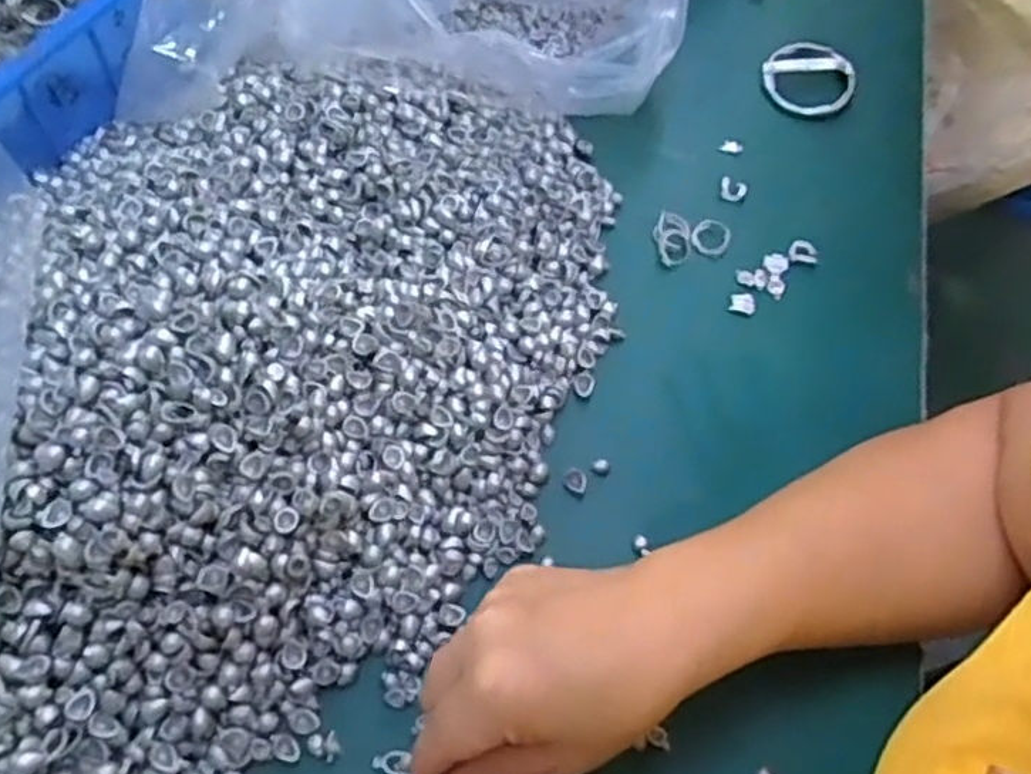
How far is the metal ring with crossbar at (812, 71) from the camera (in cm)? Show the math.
Opposite edges: (759, 80), (857, 80)
Actual size: about 6.4 cm
Size in the image = 857 - 759 = 98 px
Focal length: about 880 px
Depth = focal length * actual size / size in the image = 880 * 6.4 / 98 = 57.5 cm
